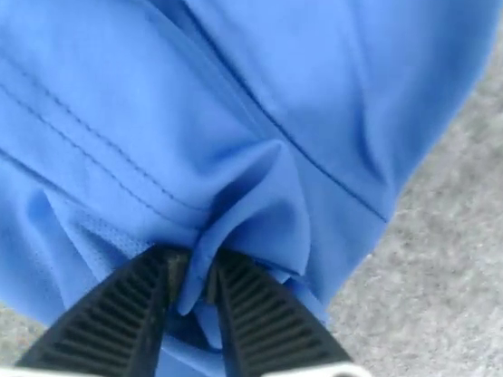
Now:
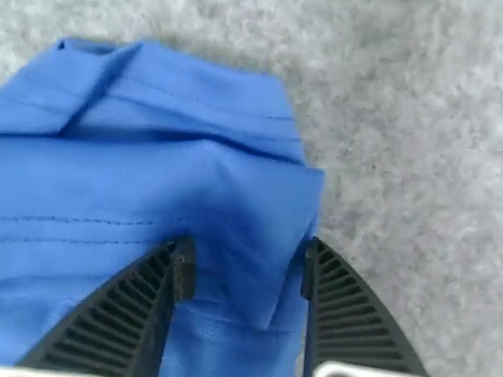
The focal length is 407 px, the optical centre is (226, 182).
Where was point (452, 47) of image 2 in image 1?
out of view
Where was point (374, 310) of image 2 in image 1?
on the gripper
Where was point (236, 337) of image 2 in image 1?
[356, 175]
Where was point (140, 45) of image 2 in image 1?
out of view
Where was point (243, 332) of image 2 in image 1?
[365, 172]
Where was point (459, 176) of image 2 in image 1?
out of view
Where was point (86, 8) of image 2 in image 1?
out of view
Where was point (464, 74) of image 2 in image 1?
out of view
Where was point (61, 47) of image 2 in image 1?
out of view
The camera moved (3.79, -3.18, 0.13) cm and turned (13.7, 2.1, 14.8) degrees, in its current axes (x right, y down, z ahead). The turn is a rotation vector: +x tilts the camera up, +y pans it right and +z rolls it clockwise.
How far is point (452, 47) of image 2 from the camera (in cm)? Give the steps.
Same point in image 1: out of view, so can't triangulate
Depth by eye ≈ 14.6 cm
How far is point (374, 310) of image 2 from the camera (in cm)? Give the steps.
Same point in image 1: it moves with the camera, so can't triangulate
Depth by eye ≈ 9.7 cm
